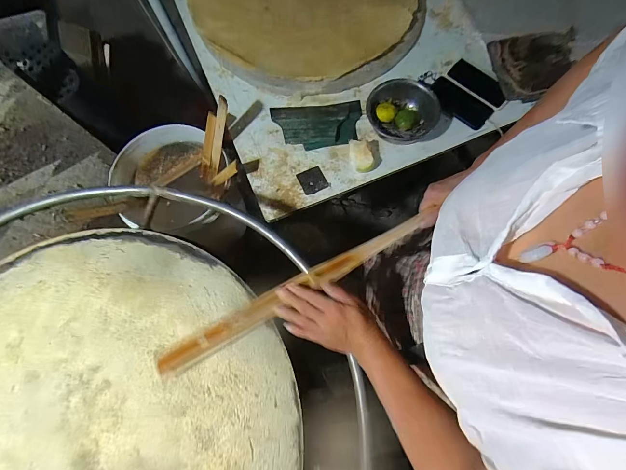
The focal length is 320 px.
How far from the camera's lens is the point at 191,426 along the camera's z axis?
45.2 cm

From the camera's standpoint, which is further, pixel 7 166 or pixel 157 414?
pixel 7 166

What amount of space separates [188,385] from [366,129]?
66.1 cm

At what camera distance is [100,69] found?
47.35 inches

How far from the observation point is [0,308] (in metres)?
0.51

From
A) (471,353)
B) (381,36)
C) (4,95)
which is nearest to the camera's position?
(471,353)

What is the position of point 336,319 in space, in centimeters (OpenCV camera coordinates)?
(3.5, 12.5, 46.8)

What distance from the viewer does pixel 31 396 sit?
465 millimetres

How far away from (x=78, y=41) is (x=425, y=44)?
3.817 ft

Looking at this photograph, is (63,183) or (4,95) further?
(63,183)

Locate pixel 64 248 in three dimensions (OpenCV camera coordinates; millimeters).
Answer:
(-421, 22, 537)

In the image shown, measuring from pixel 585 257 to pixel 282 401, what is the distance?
0.41 meters

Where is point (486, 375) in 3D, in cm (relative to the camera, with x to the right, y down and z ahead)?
(12.2, 9.8, 22.2)

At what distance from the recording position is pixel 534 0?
95.2 cm

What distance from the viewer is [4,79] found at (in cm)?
62.8

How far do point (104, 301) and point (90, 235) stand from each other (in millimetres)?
122

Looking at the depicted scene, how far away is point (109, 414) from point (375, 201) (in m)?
1.16

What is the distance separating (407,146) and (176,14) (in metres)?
0.86

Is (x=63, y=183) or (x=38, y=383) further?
(x=63, y=183)

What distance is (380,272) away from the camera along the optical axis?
28.51 inches

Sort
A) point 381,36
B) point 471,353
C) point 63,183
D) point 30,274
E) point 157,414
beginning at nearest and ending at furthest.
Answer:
point 471,353, point 157,414, point 30,274, point 63,183, point 381,36

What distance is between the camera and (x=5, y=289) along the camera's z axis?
20.41 inches

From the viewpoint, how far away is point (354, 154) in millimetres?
751
